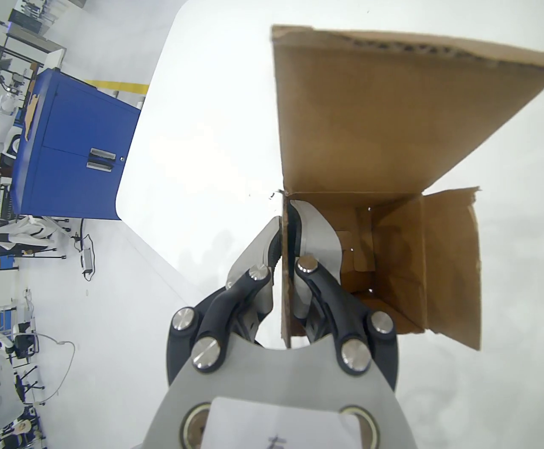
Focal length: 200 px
**Distance of pixel (134, 277) relative to pixel (84, 246) (centimetres)? Just the number.**
121

**Which is at a greater distance from the camera, pixel (84, 246) or pixel (284, 14)?**
pixel (84, 246)

**Which one is closer up, pixel (211, 174) or pixel (74, 64)?**
pixel (211, 174)

